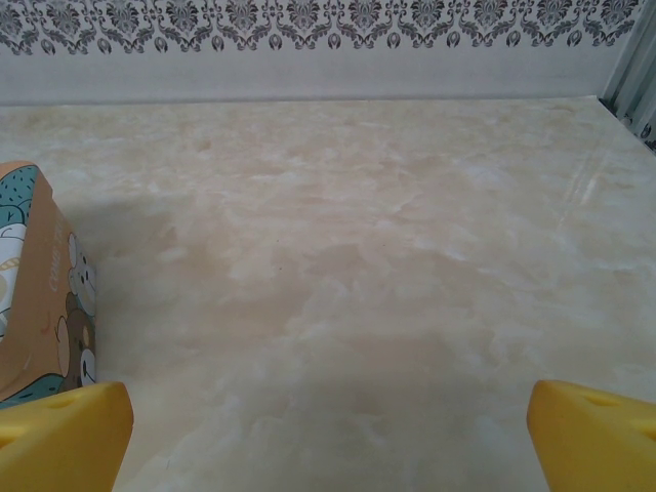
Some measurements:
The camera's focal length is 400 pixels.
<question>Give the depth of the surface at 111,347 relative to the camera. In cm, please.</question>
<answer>About 20.7 cm from the camera.</answer>
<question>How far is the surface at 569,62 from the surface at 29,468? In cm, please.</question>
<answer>About 51.2 cm, straight-line.</answer>
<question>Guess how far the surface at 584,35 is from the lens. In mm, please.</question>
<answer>Somewhere near 396 mm.</answer>
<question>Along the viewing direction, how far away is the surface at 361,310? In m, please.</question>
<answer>Roughly 0.220 m.</answer>
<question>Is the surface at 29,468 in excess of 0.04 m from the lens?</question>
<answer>yep</answer>
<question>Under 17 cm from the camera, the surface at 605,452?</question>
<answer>yep</answer>
